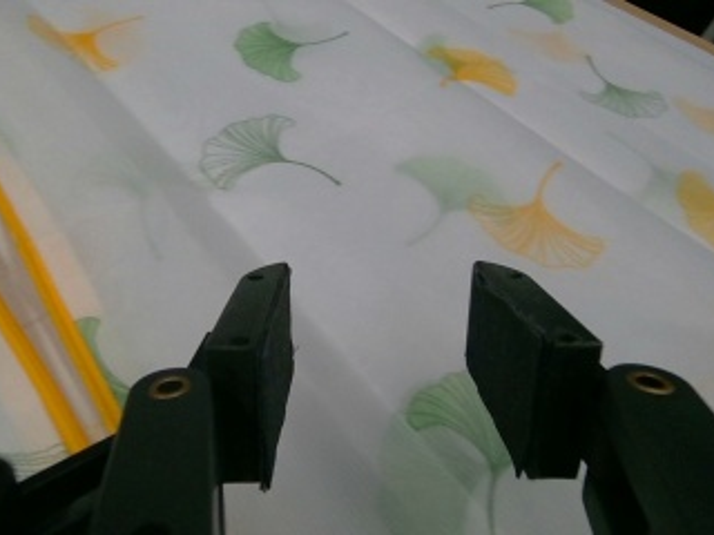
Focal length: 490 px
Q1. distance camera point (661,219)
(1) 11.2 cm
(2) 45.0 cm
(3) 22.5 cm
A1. 3

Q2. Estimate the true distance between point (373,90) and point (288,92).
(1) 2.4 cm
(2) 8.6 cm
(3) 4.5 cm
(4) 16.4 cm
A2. 3

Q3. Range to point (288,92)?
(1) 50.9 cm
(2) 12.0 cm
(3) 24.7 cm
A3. 3

